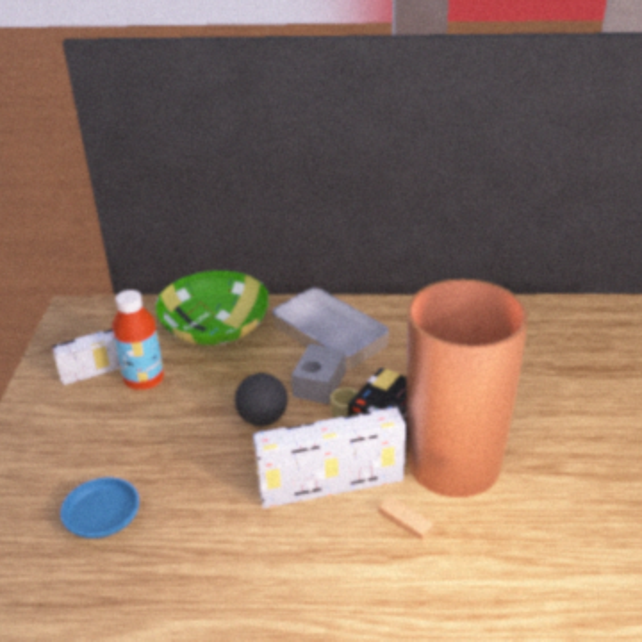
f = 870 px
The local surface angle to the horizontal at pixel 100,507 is 0°.
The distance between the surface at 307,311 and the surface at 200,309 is 15.8 centimeters.
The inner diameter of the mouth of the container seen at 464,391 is 11.5 centimeters.
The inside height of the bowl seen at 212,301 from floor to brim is 4.7 centimeters.
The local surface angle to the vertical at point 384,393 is 90°.
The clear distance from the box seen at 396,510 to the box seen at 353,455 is 3.0 centimeters.
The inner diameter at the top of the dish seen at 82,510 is 7.9 centimeters.
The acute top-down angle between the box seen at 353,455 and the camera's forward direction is 78°.
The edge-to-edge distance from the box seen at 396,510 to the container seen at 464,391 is 4.4 centimeters.
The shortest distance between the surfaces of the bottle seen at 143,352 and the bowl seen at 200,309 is 2.8 centimeters.
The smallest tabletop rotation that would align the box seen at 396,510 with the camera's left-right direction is 43°.
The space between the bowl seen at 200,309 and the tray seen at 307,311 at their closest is 1.4 centimeters.
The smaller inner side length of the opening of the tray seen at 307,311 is 8.4 centimeters.
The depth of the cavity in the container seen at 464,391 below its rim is 21.4 centimeters.
